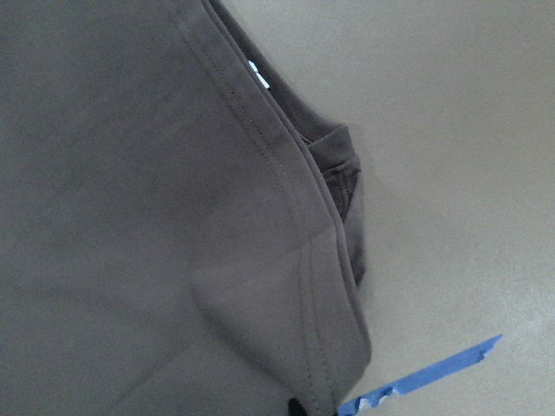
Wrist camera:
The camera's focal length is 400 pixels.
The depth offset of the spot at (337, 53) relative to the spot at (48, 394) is -3.6cm.
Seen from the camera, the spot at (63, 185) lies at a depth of 25.7cm.
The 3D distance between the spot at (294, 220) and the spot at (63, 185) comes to 15.1cm.
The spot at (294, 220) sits 23.0cm from the camera.
